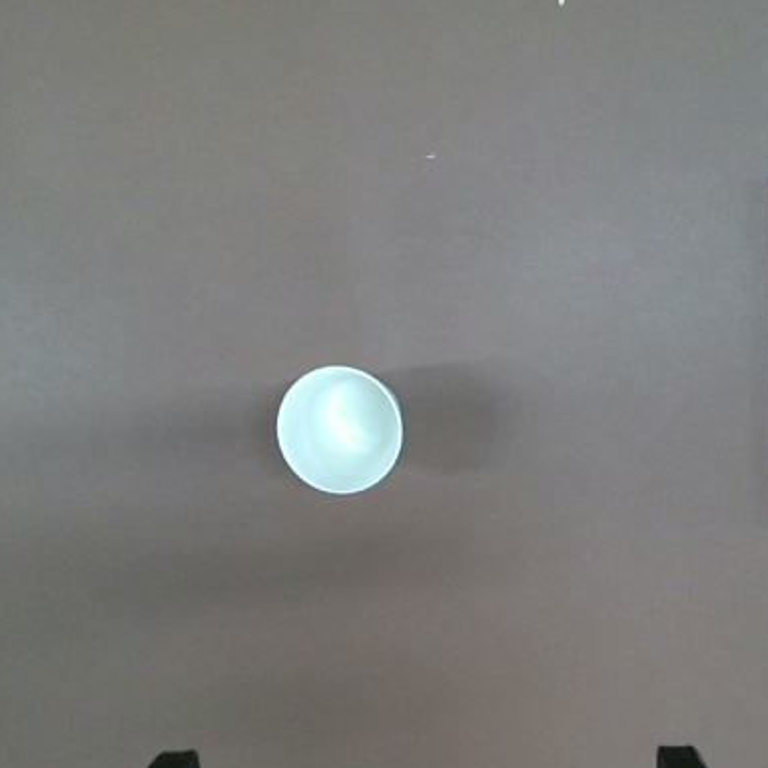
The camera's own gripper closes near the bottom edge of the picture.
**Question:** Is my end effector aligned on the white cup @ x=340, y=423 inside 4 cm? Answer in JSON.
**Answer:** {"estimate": false}

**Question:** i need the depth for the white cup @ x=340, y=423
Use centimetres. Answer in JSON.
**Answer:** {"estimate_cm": 52.2}

